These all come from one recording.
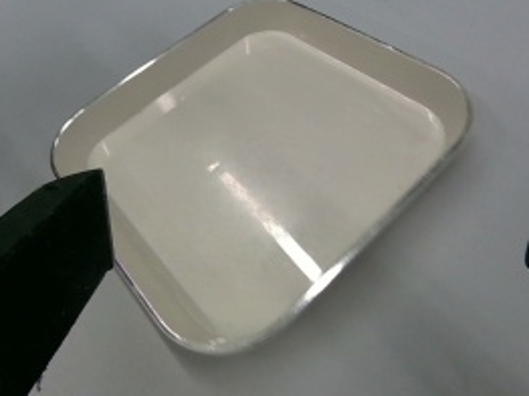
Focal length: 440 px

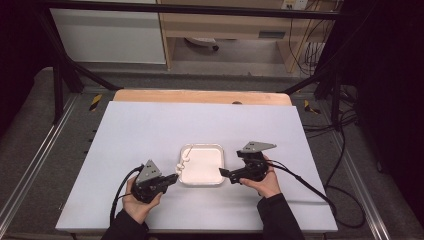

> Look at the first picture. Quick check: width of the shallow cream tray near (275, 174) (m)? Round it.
0.15 metres
